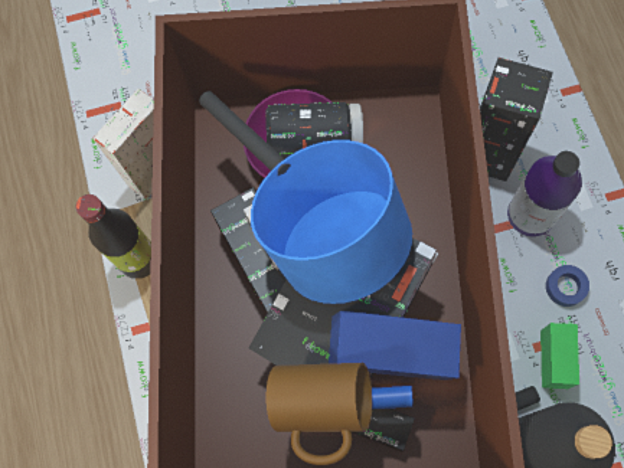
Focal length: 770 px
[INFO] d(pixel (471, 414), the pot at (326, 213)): 13.4 in
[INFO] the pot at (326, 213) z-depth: 38.4 in
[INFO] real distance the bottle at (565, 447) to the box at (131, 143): 25.3 in
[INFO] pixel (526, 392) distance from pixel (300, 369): 13.4 in
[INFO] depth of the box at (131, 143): 40.1 in
